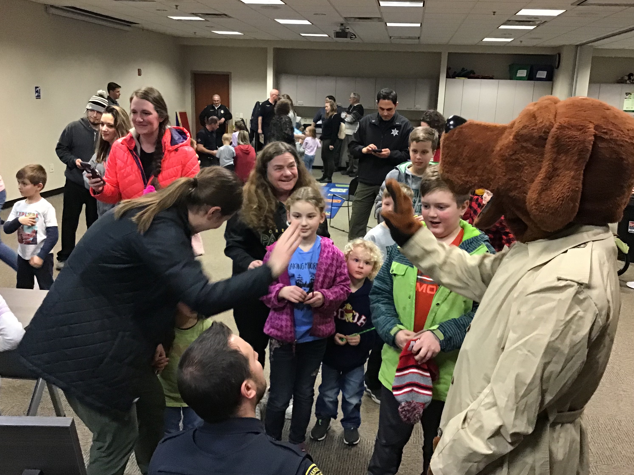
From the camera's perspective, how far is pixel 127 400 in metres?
1.70

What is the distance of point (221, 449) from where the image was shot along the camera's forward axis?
3.78 feet

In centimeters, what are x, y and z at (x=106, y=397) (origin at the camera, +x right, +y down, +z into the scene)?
(-67, 51, 164)

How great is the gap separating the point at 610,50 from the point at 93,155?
39.7 ft

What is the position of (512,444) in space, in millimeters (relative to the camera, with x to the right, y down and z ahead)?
(395, 420, 1042)

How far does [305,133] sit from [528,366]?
35.2 ft

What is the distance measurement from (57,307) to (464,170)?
1.27 meters

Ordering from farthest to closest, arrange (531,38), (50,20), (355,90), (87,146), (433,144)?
(355,90) > (531,38) > (50,20) > (87,146) > (433,144)

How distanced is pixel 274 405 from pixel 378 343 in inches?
27.7

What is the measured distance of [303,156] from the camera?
9.59 metres

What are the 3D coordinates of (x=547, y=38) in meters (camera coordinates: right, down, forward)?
(4.67, -4.04, 10.44)

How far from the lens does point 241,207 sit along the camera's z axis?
2.31m

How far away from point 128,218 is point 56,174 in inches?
331

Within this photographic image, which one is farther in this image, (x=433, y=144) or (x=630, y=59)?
(x=630, y=59)

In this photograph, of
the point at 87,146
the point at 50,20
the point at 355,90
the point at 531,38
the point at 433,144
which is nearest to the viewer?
the point at 433,144

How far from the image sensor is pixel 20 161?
317 inches

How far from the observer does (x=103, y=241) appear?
1.58 m

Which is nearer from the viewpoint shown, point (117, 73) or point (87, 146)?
point (87, 146)

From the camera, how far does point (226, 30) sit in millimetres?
11336

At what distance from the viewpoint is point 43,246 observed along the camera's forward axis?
3677 mm

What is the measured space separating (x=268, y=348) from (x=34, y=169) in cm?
214

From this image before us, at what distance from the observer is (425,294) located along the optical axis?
1926 mm

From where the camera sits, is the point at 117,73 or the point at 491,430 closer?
the point at 491,430
